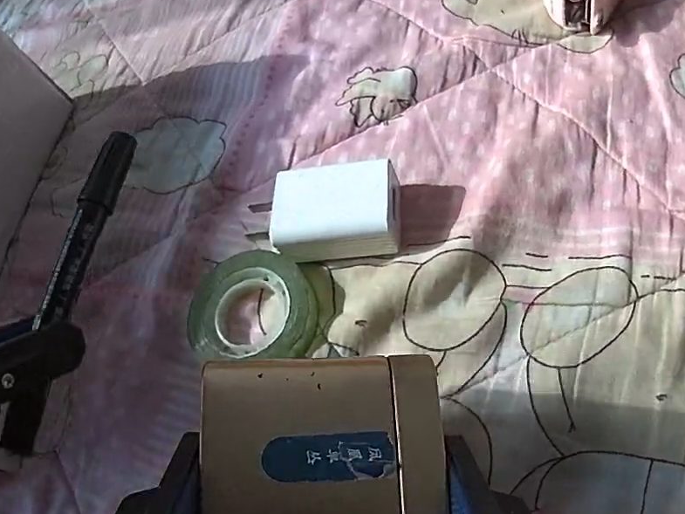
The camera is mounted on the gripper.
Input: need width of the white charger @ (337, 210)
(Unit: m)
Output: About 0.045 metres across.
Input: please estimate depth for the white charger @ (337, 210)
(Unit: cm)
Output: Roughly 18.1 centimetres.
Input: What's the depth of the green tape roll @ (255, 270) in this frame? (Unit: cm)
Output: I'd estimate 19.7 centimetres.
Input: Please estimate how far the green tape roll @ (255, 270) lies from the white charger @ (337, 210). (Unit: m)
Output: Looks like 0.039 metres.
